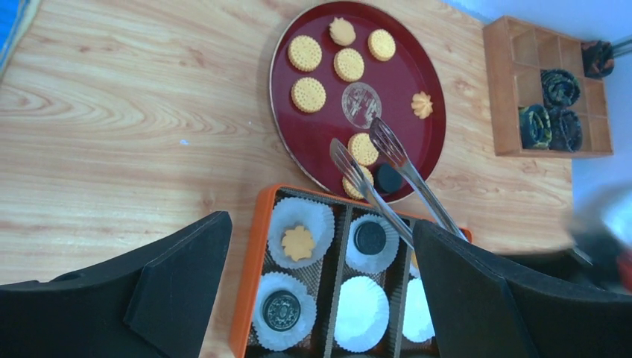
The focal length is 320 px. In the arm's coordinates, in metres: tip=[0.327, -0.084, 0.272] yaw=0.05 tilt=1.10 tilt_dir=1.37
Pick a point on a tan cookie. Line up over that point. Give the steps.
Tan cookie: pixel (308, 89)
Where the gripper would land: (225, 230)
Offset right in the image ~ 0.093 m
Offset up in the image ~ 0.190 m
Image right, in the arm's axes = (cos(yaw), sin(yaw)) = (cos(0.05), sin(0.05)) = (0.999, 0.050)
Image up, in the arm's axes = (-sin(yaw), cos(yaw)) = (-0.050, 0.999)
Move = offset right * image right + offset up * image up = 0.093 * (0.999, 0.050) + 0.190 * (-0.050, 0.999) = (0.083, 0.194) m
Target = tip + move = (0.327, -0.084) + (0.083, 0.194) = (0.410, 0.110) m
Length of the move = sqrt(0.083**2 + 0.194**2) = 0.211 m
Already lined up (within 0.02 m)? 0.211 >= 0.02, so no
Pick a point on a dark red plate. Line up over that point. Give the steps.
Dark red plate: pixel (396, 78)
Where the gripper would land: (225, 230)
Offset right in the image ~ 0.249 m
Offset up in the image ~ 0.248 m
Image right, in the arm's axes = (cos(yaw), sin(yaw)) = (cos(0.05), sin(0.05)) = (0.999, 0.050)
Image up, in the arm's axes = (-sin(yaw), cos(yaw)) = (-0.050, 0.999)
Move = offset right * image right + offset up * image up = 0.249 * (0.999, 0.050) + 0.248 * (-0.050, 0.999) = (0.236, 0.260) m
Target = tip + move = (0.327, -0.084) + (0.236, 0.260) = (0.563, 0.176) m
Length of the move = sqrt(0.236**2 + 0.260**2) = 0.351 m
Already lined up (within 0.02 m)? 0.351 >= 0.02, so no
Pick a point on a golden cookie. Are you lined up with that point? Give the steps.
Golden cookie: pixel (303, 48)
Where the gripper would land: (225, 230)
Offset right in the image ~ 0.082 m
Offset up in the image ~ 0.246 m
Image right, in the arm's axes = (cos(yaw), sin(yaw)) = (cos(0.05), sin(0.05)) = (0.999, 0.050)
Image up, in the arm's axes = (-sin(yaw), cos(yaw)) = (-0.050, 0.999)
Move = offset right * image right + offset up * image up = 0.082 * (0.999, 0.050) + 0.246 * (-0.050, 0.999) = (0.070, 0.250) m
Target = tip + move = (0.327, -0.084) + (0.070, 0.250) = (0.397, 0.166) m
Length of the move = sqrt(0.070**2 + 0.250**2) = 0.260 m
Lined up (within 0.02 m)? 0.260 >= 0.02, so no
